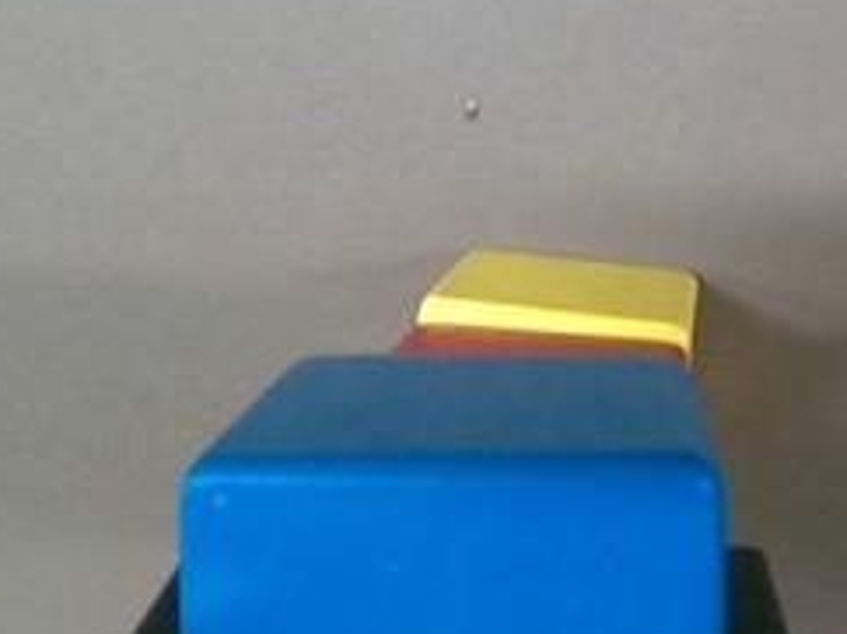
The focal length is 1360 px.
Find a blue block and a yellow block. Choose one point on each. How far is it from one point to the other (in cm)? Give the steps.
Blue block: pixel (453, 579), depth ≈ 12.1 cm
Yellow block: pixel (502, 288), depth ≈ 25.8 cm
Difference in the image plane ≈ 1.0 cm
Depth difference = 25.8 - 12.1 = 13.7 cm
Straight-line distance = sqrt(difference in the image plane^2 + depth difference^2) = sqrt(1.0^2 + 13.7^2) = 13.7 cm
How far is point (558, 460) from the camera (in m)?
0.122
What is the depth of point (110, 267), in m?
0.300
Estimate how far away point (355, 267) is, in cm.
29.4
